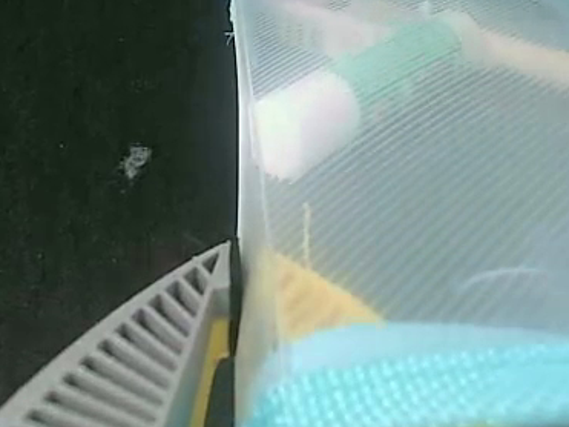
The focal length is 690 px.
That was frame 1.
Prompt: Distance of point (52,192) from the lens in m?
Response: 0.284

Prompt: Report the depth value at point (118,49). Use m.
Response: 0.284

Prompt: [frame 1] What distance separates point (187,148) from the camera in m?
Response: 0.278

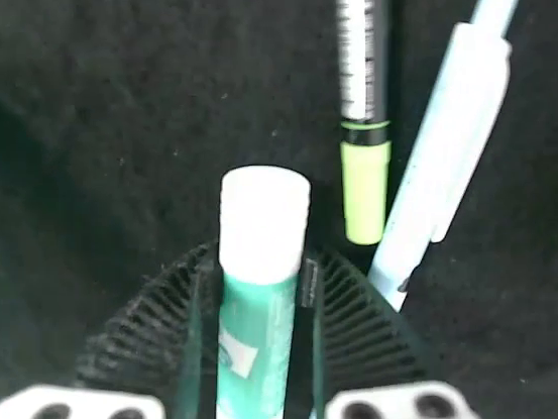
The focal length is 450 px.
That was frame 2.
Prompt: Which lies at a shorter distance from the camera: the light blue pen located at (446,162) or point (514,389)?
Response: light blue pen located at (446,162)

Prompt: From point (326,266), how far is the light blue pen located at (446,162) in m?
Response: 0.038

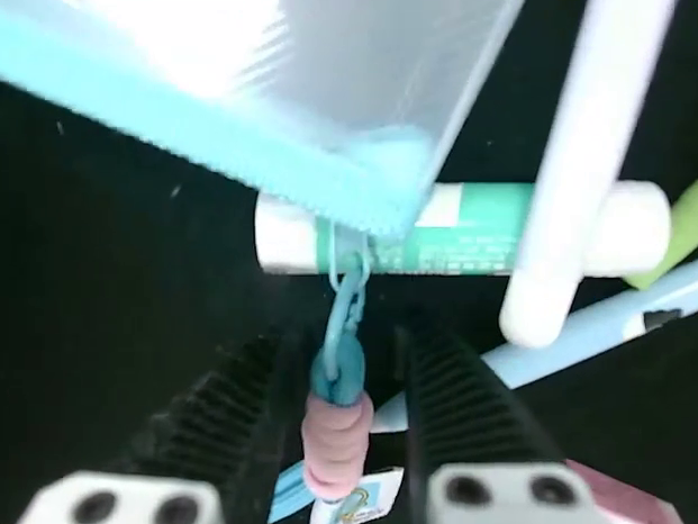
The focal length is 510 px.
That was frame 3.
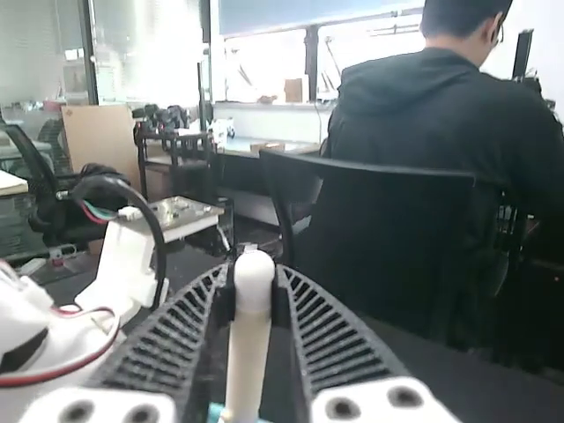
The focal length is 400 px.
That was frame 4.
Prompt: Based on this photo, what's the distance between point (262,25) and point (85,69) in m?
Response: 1.196

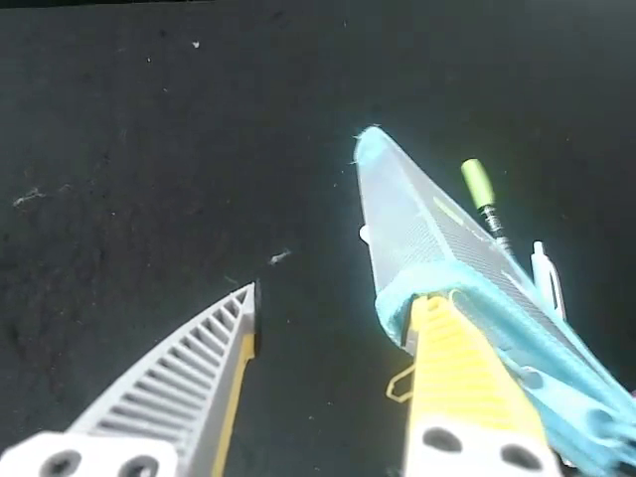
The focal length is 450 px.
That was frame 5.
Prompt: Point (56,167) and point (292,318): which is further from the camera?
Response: point (56,167)

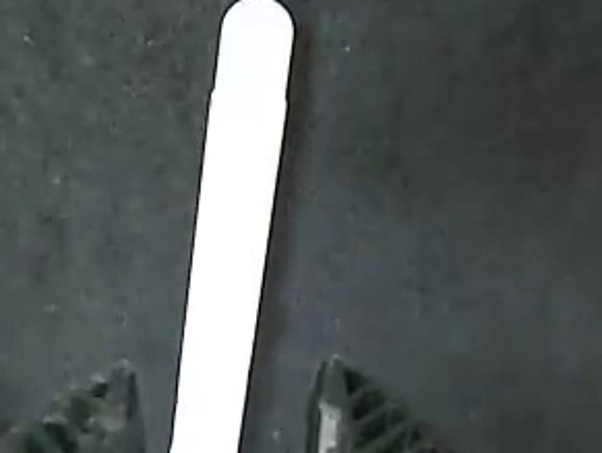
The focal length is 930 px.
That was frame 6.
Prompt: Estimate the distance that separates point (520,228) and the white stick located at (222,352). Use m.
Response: 0.056

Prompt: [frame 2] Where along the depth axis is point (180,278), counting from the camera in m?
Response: 0.110

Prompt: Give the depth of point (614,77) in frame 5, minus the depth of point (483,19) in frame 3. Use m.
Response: 0.373

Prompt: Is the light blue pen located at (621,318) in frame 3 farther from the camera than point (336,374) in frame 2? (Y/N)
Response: Y.

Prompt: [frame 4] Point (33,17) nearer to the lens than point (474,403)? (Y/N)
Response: N.

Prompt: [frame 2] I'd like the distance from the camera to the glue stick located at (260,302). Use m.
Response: 0.116

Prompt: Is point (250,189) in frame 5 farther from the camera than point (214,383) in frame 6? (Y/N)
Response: Y.

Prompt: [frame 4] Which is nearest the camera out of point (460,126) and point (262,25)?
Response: point (460,126)

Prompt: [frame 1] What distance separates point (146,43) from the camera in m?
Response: 0.282

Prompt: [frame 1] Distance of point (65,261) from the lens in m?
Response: 0.282

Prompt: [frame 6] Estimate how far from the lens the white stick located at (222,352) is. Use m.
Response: 0.166

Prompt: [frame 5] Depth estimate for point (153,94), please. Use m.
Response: 0.462

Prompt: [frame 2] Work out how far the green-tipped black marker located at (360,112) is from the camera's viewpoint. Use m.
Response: 0.101

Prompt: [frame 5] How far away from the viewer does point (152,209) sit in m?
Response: 0.387

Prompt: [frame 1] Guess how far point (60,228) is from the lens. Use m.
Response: 0.283

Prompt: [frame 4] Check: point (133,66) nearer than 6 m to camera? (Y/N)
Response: Y.

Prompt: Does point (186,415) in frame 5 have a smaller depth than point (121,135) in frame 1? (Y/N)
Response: Y.

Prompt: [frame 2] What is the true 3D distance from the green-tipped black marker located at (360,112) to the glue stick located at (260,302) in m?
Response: 0.053

